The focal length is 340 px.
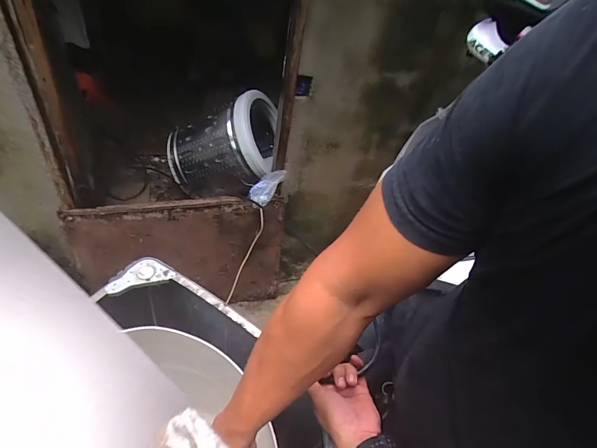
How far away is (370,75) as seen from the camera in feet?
3.977

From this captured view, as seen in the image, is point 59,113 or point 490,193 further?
point 59,113

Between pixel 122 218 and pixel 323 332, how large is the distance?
107.0cm

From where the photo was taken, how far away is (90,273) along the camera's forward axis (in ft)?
4.333

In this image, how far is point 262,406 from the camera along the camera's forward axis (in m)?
0.383

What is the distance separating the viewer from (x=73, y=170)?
1.123 metres

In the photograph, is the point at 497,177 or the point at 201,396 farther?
the point at 201,396

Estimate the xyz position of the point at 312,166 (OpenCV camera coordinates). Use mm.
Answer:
(50, -230, 1367)

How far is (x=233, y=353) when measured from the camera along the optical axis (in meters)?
0.757

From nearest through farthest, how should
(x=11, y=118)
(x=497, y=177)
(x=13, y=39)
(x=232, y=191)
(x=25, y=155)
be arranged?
(x=497, y=177) → (x=13, y=39) → (x=11, y=118) → (x=25, y=155) → (x=232, y=191)

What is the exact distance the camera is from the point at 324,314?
13.93 inches

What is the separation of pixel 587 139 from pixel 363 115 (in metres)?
1.130

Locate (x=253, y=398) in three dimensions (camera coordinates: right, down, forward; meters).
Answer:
(-0.054, 0.200, 0.386)

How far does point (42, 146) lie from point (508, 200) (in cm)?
119.7

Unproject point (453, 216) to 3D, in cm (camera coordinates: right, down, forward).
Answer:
(11.0, -0.5, 26.0)

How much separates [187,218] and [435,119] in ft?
2.922

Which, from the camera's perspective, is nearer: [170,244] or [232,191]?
[170,244]

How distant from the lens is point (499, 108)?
22.1 centimetres

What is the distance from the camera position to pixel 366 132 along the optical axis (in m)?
1.325

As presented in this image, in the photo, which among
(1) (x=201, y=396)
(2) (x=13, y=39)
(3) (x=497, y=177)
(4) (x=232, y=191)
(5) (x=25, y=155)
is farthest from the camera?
(4) (x=232, y=191)

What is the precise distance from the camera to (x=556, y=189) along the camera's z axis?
0.669 ft

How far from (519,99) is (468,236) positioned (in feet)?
0.321

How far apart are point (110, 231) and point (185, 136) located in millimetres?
589
